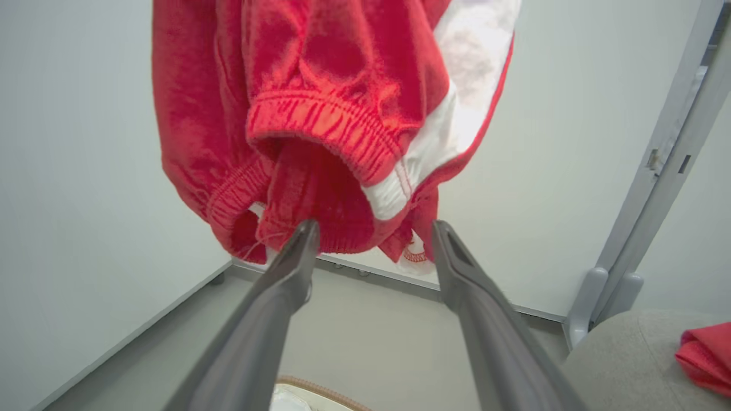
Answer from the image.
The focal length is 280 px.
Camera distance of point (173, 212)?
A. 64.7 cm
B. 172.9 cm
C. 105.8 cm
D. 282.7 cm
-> A
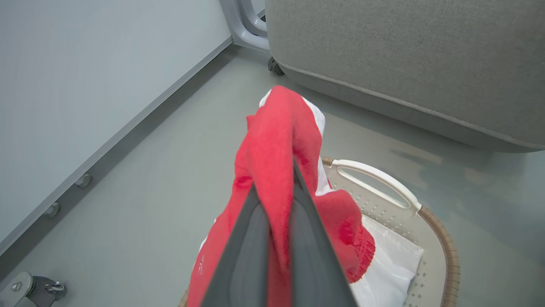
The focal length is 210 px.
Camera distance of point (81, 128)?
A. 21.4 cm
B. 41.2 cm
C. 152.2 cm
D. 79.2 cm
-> B
